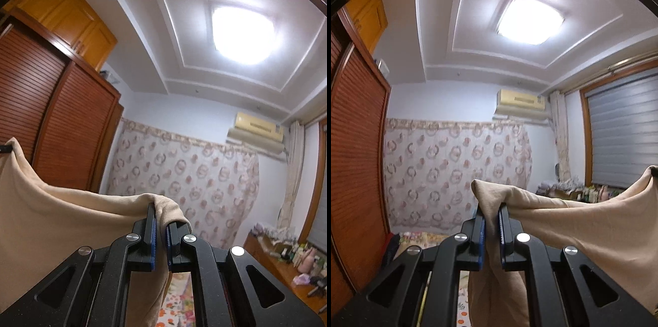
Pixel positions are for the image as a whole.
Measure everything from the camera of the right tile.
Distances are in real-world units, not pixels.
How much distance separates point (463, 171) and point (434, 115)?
0.897 metres

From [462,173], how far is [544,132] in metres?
1.505

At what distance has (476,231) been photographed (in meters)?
0.083

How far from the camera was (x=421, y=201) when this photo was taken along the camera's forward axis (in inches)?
75.03

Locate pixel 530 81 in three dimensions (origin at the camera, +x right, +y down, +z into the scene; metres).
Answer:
(0.562, -1.278, 2.119)

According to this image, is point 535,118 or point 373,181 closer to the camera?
point 373,181

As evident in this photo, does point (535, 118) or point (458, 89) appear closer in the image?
point (458, 89)

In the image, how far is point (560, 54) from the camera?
1.420 m

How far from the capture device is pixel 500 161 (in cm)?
227.5

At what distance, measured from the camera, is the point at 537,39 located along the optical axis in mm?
1141

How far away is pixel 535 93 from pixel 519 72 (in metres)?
0.639

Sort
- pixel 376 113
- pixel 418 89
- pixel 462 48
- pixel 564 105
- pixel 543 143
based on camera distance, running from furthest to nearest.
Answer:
pixel 543 143 → pixel 564 105 → pixel 418 89 → pixel 462 48 → pixel 376 113

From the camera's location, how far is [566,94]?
220.6 cm

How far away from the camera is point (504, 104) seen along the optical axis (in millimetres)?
2134

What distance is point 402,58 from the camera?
4.183ft

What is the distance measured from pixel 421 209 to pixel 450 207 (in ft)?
1.401

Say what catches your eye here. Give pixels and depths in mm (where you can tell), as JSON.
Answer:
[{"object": "patterned curtain", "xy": [449, 166], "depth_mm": 2049}, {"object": "slatted wooden wardrobe", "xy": [351, 151]}]

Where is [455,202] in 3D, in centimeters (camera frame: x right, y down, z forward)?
(-54.6, 55.2, 206.6)
